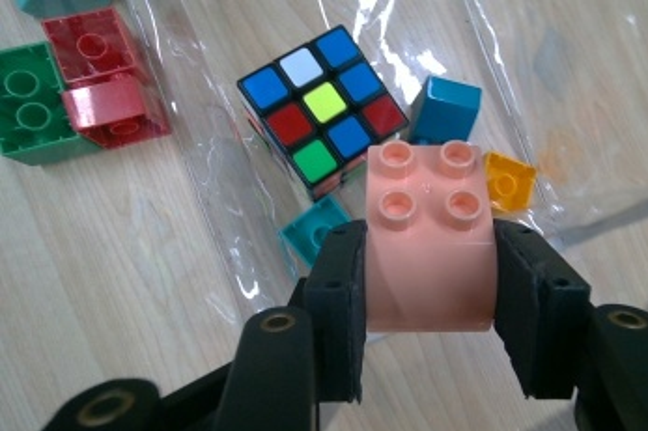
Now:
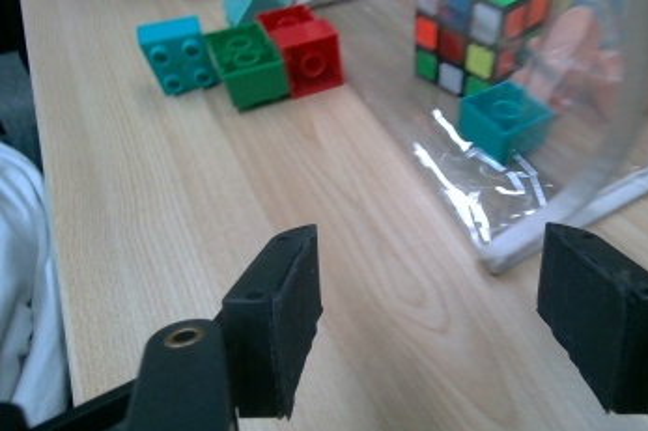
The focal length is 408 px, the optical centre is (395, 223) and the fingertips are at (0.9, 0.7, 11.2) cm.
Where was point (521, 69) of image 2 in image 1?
[344, 189]
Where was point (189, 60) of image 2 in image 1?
out of view
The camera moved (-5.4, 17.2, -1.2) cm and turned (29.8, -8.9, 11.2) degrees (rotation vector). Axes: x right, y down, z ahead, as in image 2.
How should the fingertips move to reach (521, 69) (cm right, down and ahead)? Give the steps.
Match in image 1: (344, 189)
Lens distortion: small
Without the rotation = (344, 189) rotated by (-29.8, 8.9, -11.2) degrees = (423, 417)
Shift in y = 417 − 69 = 348 px
Pixels from centre = 417 − 223 = 194 px
Depth = (focal length × move down − pixels from centre × move ahead) ÷ shift = (408 × 17.2 − 194 × (-1.2)) ÷ 348 = (7017.6 − (-232.8)) ÷ 348 = 7250.4 ÷ 348 = 20.8 cm
Right of the camera = (x − centre x) × depth ÷ focal length = (521 − 395) × 20.8 ÷ 408 = 6.4 cm
Down from the camera = (y − centre y) × depth ÷ focal length = (69 − 223) × 20.8 ÷ 408 = -7.9 cm
Offset = (right, down, depth) − fingertips = (6.4, -7.9, 20.8) − (0.9, 0.7, 11.2) = (5.5, -8.6, 9.6) cm
If I closed now, would that point be between the fingertips? no
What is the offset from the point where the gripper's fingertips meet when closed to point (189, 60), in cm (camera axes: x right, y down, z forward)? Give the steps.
Match in image 1: out of view, so can't triangulate
Depth ≈ 21.9 cm
Right of the camera ≈ -11.2 cm
Down from the camera ≈ -8.9 cm
Offset = (right, down, depth) − fingertips = (-11.2, -8.9, 21.9) − (0.9, 0.7, 11.2) = (-12.1, -9.6, 10.7) cm
If I closed now, would that point be between the fingertips? no
